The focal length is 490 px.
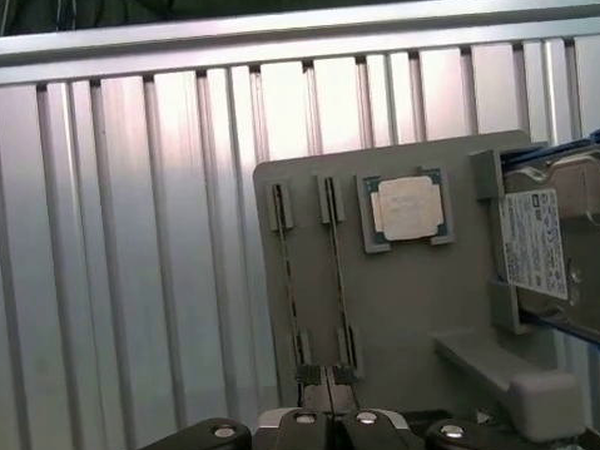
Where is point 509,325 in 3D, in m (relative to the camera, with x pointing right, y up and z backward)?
(0.143, -0.069, -0.337)

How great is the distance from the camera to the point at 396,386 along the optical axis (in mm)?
362

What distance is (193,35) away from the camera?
0.367 meters

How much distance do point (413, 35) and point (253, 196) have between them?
171 millimetres

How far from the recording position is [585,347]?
37.8 cm

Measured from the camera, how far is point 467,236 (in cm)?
36.4

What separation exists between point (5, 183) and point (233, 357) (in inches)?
8.49

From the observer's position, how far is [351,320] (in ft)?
1.185

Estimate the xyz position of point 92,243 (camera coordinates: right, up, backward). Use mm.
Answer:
(-156, -14, -367)

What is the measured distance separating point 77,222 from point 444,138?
11.11 inches

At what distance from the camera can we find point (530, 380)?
23.3 cm

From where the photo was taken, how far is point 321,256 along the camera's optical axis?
1.183 feet

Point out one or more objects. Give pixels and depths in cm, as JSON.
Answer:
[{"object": "hard drive", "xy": [573, 253], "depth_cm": 26.0}, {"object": "holder", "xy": [410, 301], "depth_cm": 36.3}, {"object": "square silver processor", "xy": [407, 207], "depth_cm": 35.1}, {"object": "ram sticks", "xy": [287, 282], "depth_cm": 35.8}]

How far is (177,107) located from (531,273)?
27.2 centimetres

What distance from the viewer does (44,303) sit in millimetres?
366
